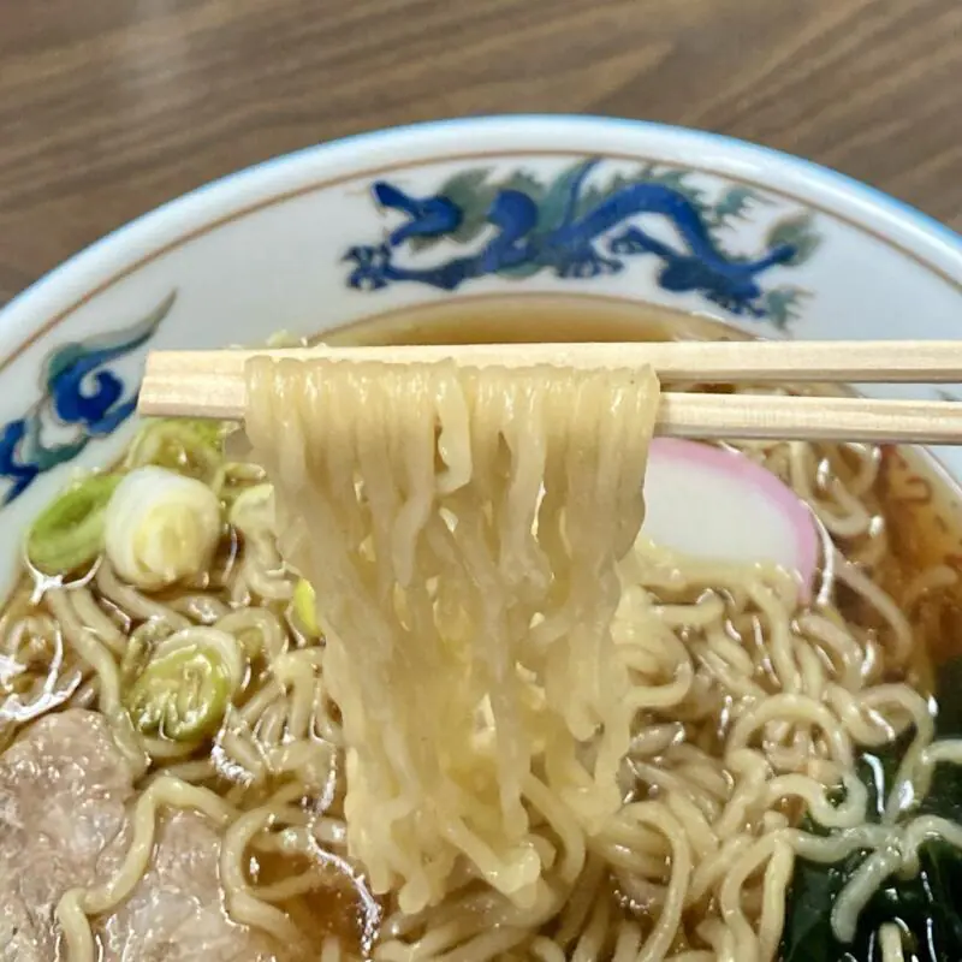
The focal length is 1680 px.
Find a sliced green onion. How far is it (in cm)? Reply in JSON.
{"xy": [186, 686], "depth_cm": 26.8}
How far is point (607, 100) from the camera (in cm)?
33.0
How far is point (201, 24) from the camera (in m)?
0.347
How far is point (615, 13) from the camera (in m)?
0.340
